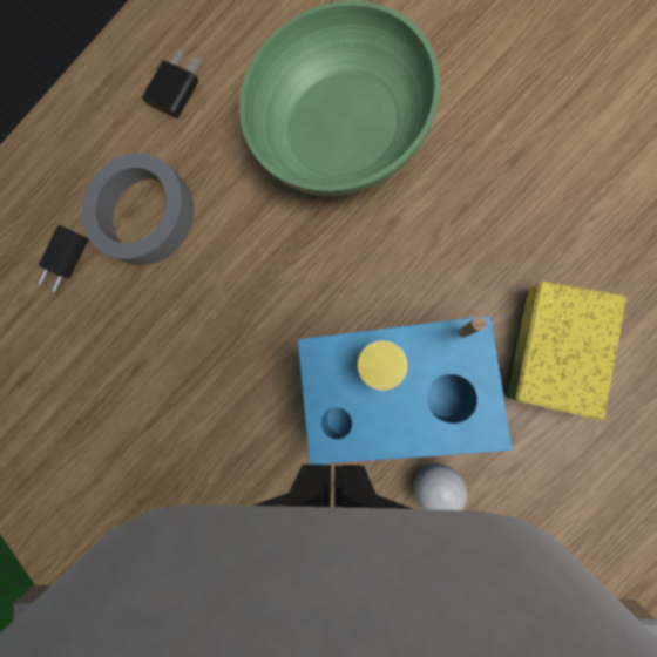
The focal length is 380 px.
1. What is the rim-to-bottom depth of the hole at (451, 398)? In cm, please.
Approx. 3.8 cm
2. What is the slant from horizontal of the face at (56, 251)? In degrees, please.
Approx. 1 deg
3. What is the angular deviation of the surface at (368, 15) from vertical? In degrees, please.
Approx. 8 deg
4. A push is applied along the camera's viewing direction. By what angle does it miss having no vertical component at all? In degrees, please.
Approx. 79 deg
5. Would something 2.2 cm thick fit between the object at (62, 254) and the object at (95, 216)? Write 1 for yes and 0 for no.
0
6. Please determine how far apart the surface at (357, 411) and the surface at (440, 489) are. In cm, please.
Approx. 8.8 cm
